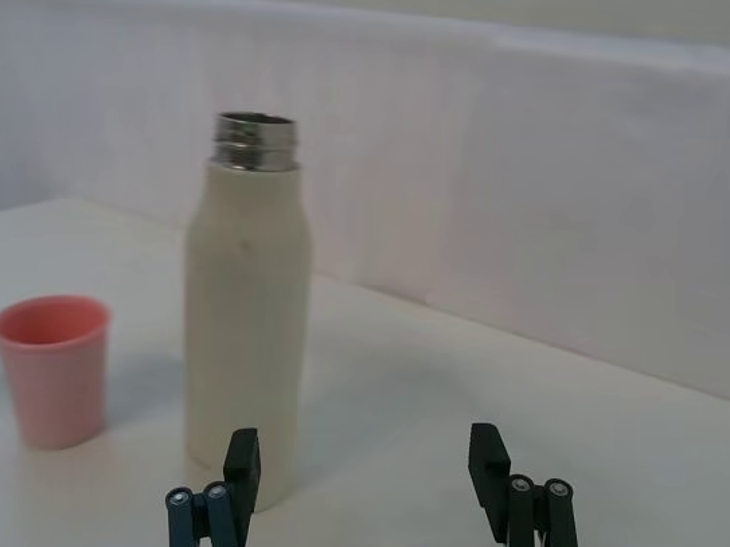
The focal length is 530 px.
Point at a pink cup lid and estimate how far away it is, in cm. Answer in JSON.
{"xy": [51, 366], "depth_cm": 31.0}
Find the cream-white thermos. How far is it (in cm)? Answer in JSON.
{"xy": [248, 311], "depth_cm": 25.9}
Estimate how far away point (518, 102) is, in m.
0.490
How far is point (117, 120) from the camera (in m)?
0.704
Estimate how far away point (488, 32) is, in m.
0.486
